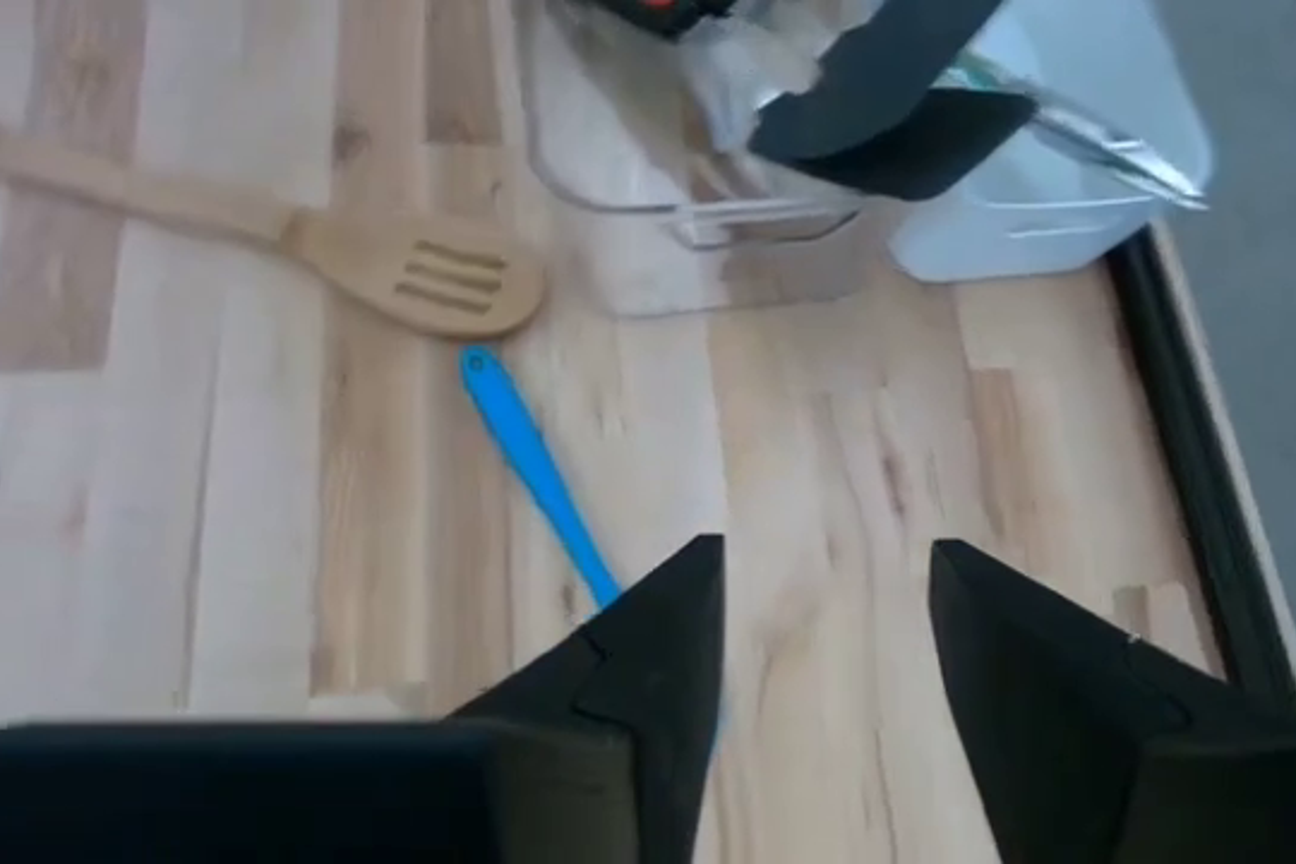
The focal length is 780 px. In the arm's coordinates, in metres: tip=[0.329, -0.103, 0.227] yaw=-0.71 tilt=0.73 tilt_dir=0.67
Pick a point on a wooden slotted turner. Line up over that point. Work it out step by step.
Wooden slotted turner: pixel (438, 272)
Going straight down, the gripper lands at: (688, 670)
Error right in the picture ≈ -0.125 m
Error up in the picture ≈ 0.177 m
Picture right, in the arm's axes = (cos(yaw), sin(yaw)) = (cos(-0.71), sin(-0.71)) = (0.758, -0.652)
Picture up, in the arm's axes = (-sin(yaw), cos(yaw)) = (0.652, 0.758)
Move = error right × picture right + error up × picture up = -0.125 × (0.758, -0.652) + 0.177 × (0.652, 0.758) = (0.021, 0.216) m
Target = tip + move = (0.329, -0.103) + (0.021, 0.216) = (0.350, 0.113) m
Distance to move = √(0.021² + 0.216²) = 0.217 m
Already lined up (within 0.02 m)? 0.217 ≥ 0.02, so no
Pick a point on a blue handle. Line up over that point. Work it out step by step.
Blue handle: pixel (486, 380)
Going straight down, the gripper lands at: (688, 670)
Error right in the picture ≈ -0.095 m
Error up in the picture ≈ 0.123 m
Picture right, in the arm's axes = (cos(yaw), sin(yaw)) = (cos(-0.71), sin(-0.71)) = (0.758, -0.652)
Picture up, in the arm's axes = (-sin(yaw), cos(yaw)) = (0.652, 0.758)
Move = error right × picture right + error up × picture up = -0.095 × (0.758, -0.652) + 0.123 × (0.652, 0.758) = (0.008, 0.155) m
Target = tip + move = (0.329, -0.103) + (0.008, 0.155) = (0.337, 0.052) m
Distance to move = √(0.008² + 0.155²) = 0.155 m
Already lined up (within 0.02 m)? 0.155 ≥ 0.02, so no
